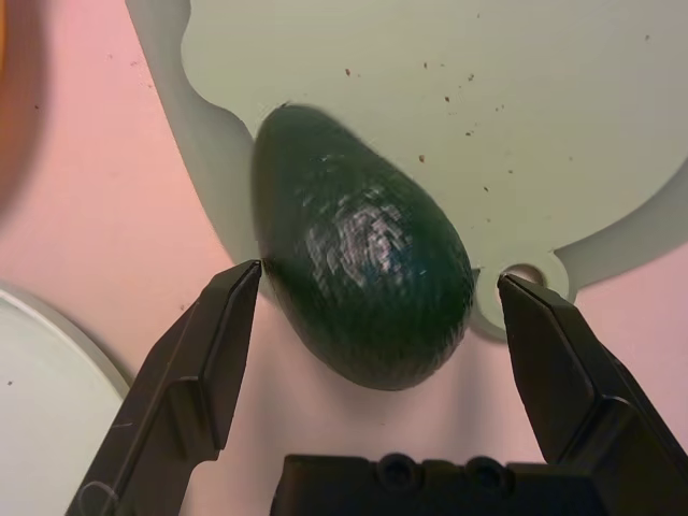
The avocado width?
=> 5.2 cm
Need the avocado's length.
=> 7.8 cm
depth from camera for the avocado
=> 10.3 cm
